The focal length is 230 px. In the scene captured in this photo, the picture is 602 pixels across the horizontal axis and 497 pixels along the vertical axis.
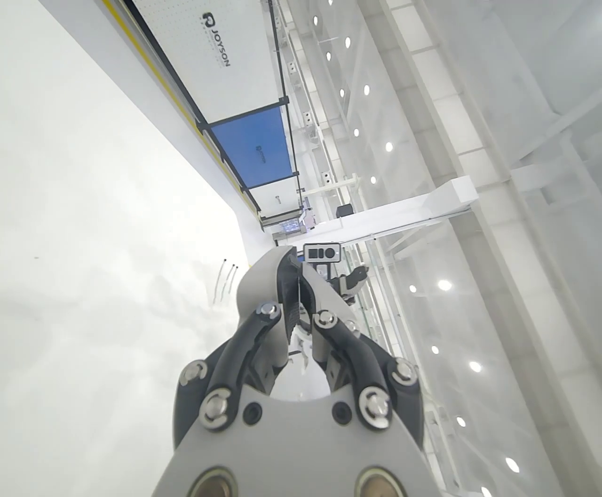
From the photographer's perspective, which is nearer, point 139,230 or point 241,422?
point 241,422

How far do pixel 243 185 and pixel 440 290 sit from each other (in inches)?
141.78

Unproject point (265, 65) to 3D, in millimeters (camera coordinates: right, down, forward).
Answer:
(-257, -1592, 1689)

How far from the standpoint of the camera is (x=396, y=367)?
0.074 metres

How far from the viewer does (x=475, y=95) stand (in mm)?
2408

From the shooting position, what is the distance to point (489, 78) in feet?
7.284

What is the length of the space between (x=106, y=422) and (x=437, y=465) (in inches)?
257.59

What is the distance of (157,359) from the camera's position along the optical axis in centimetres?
26.9

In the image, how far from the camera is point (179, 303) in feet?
1.134

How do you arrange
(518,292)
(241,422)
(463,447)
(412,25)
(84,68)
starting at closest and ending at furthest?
(241,422)
(84,68)
(518,292)
(412,25)
(463,447)

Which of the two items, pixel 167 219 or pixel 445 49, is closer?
pixel 167 219

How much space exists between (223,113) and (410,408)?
2.519 m

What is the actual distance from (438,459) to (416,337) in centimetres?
248.2

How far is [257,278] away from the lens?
11.2 centimetres

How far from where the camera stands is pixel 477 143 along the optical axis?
2481 millimetres

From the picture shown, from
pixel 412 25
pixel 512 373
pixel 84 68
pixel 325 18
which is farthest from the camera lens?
pixel 325 18

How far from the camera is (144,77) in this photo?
1.316 metres

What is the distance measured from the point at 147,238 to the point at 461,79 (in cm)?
386.4

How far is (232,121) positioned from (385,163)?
10.203 feet

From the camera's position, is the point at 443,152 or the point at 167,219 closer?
the point at 167,219

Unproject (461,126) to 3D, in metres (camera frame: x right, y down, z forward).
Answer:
(2.008, -1.662, 2.544)

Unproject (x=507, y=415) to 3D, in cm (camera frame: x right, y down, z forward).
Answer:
(284.6, 205.1, 272.1)

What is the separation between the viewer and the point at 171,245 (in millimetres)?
365
